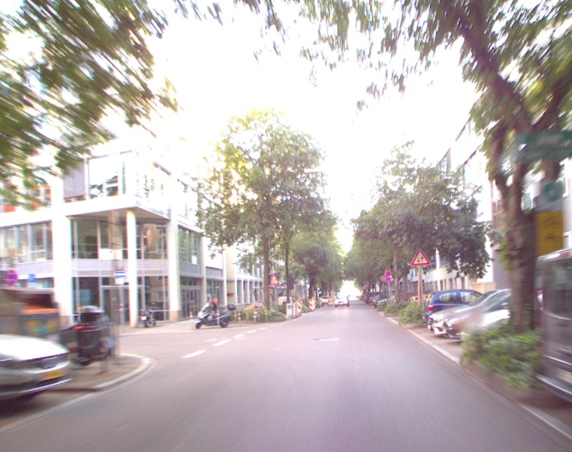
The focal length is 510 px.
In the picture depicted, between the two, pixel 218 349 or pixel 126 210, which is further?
pixel 126 210

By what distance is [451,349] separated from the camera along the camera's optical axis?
12.6 metres

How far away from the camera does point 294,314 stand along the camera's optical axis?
36790 millimetres

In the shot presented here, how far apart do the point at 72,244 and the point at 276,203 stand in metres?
12.5

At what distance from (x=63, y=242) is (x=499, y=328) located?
27.7 metres

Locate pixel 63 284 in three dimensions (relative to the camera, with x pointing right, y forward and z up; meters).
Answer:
(-12.70, 31.28, -3.49)

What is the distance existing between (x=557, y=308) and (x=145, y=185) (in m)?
28.1

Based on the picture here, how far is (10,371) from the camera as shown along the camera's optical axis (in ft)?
24.0

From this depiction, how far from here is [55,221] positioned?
32.0 m

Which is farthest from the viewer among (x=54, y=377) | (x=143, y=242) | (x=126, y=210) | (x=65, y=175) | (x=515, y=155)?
(x=143, y=242)

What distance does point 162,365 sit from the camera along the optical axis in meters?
12.1

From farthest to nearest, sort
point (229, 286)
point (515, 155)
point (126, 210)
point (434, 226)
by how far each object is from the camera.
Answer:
point (229, 286)
point (126, 210)
point (434, 226)
point (515, 155)

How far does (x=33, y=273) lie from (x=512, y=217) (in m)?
27.3

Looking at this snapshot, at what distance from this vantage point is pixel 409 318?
827 inches

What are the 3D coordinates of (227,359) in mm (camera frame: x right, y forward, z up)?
(-1390, 12380, -3192)

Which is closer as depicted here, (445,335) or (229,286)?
(445,335)

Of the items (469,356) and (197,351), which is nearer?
(469,356)

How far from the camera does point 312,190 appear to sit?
2991 centimetres

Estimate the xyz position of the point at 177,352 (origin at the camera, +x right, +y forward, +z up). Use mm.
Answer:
(-3020, 14748, -3590)

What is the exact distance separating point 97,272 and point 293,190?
42.3 ft

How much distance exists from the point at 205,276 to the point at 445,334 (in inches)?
1131

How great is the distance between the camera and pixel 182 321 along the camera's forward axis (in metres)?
34.5

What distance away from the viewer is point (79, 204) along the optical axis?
31.5 meters
